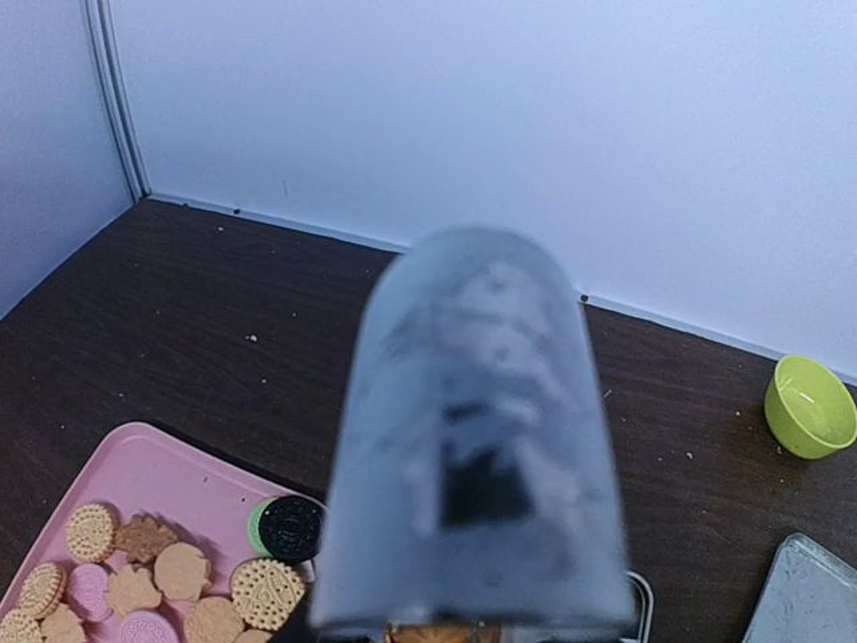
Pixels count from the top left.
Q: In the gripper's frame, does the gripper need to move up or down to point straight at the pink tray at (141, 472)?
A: Down.
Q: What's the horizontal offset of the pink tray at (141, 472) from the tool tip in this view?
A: Left by 9.2 inches.
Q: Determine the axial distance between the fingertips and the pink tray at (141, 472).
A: 6.2 inches.
